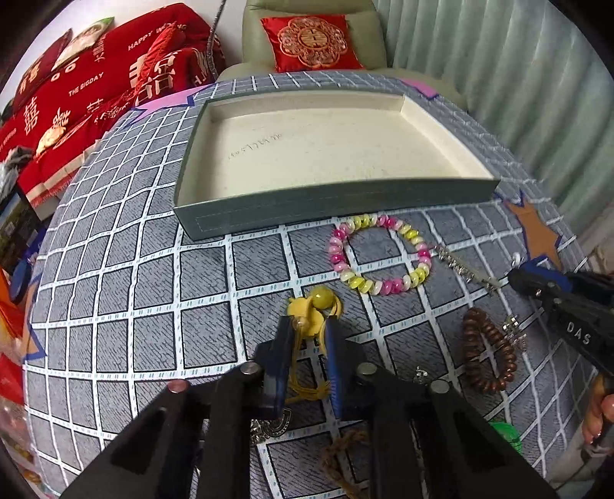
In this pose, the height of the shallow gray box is 0.035 m.
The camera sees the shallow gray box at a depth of 0.206 m.
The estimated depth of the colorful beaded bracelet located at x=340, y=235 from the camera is 0.157 m.
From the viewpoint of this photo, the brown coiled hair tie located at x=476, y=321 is 0.128 m away.
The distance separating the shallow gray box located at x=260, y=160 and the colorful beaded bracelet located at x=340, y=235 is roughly 0.114 m.
